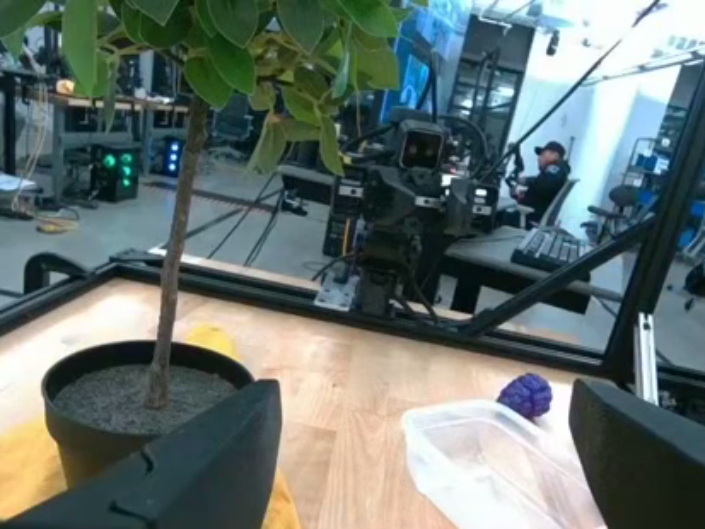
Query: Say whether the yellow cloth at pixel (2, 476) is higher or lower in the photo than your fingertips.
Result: lower
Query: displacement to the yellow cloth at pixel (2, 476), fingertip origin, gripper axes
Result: 258 millimetres left, 168 millimetres down and 203 millimetres forward
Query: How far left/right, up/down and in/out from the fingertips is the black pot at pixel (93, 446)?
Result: 158 millimetres left, 105 millimetres down and 145 millimetres forward
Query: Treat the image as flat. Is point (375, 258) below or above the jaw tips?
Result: above
